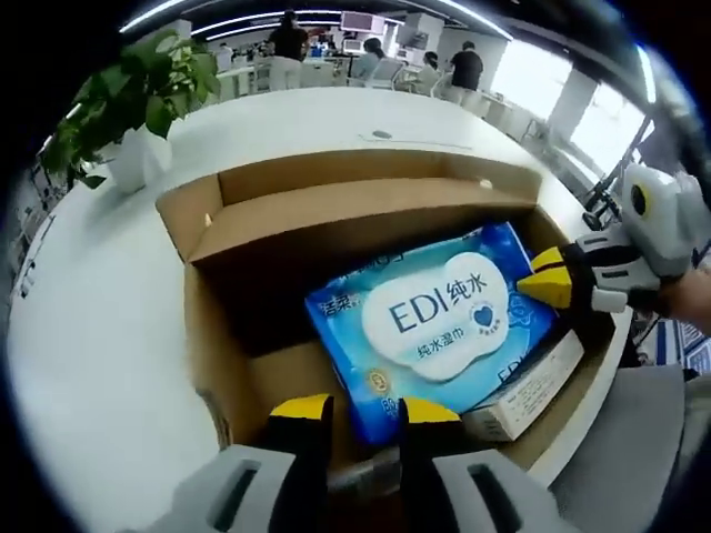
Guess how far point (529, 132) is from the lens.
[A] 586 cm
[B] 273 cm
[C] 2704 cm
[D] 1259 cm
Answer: [B] 273 cm
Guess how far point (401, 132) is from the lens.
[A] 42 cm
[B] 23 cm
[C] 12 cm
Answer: [A] 42 cm
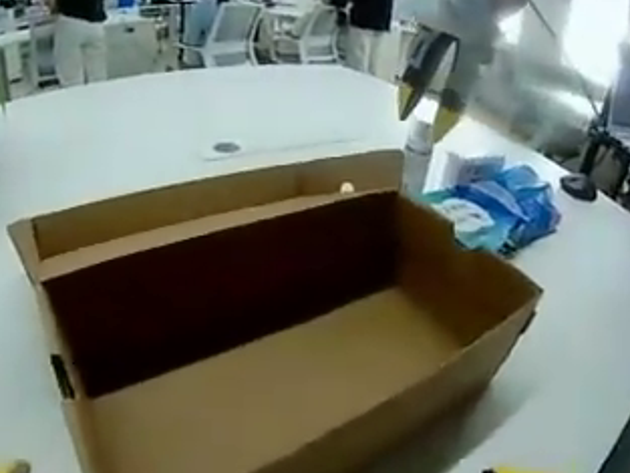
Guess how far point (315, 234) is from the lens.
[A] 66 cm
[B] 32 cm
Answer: [B] 32 cm
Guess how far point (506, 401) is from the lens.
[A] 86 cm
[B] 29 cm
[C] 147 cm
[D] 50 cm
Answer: [B] 29 cm
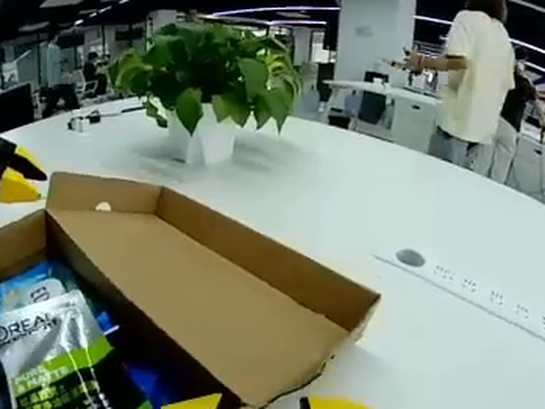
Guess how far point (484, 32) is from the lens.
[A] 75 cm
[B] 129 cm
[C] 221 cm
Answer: [B] 129 cm
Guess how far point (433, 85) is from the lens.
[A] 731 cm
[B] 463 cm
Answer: [B] 463 cm
